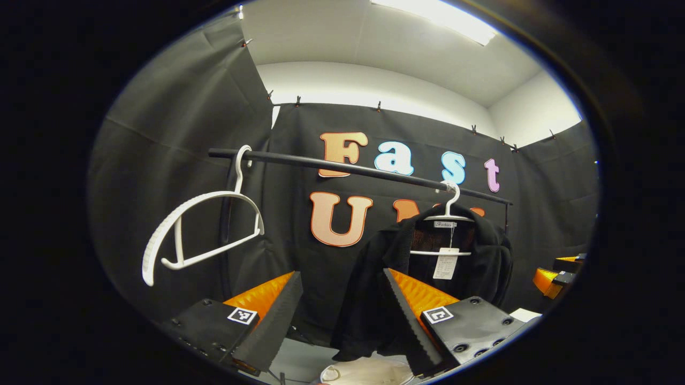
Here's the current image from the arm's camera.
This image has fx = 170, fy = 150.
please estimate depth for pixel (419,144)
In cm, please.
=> Depth: 97.6 centimeters.
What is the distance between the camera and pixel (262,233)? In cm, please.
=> It's roughly 40.1 centimeters from the lens.
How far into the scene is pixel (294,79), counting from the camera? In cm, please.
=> Roughly 129.7 centimeters.
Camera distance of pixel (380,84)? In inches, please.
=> 53.3 inches, roughly.
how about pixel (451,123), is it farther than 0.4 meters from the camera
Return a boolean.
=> true
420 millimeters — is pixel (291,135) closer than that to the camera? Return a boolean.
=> false
